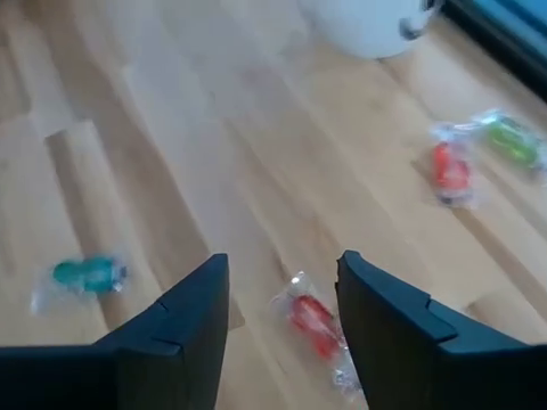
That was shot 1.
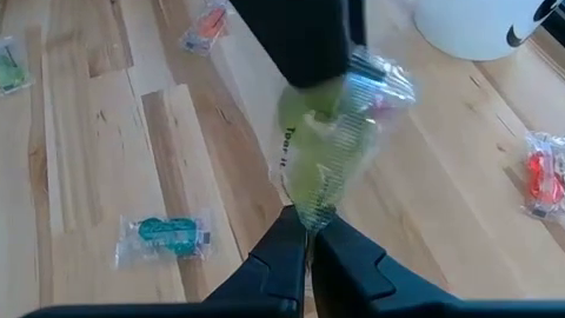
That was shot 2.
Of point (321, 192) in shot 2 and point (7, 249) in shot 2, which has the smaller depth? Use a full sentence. Of point (321, 192) in shot 2 and point (7, 249) in shot 2, the shallower in depth is point (321, 192) in shot 2.
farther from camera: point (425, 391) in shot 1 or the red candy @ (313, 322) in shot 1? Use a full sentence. Comparing how far point (425, 391) in shot 1 and the red candy @ (313, 322) in shot 1 are from the camera, the farther is the red candy @ (313, 322) in shot 1.
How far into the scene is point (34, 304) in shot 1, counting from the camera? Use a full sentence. The camera is separated from point (34, 304) in shot 1 by 10.1 inches.
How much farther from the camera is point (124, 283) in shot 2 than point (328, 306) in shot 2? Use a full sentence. From the camera, point (124, 283) in shot 2 is more distant than point (328, 306) in shot 2 by 7.3 inches.
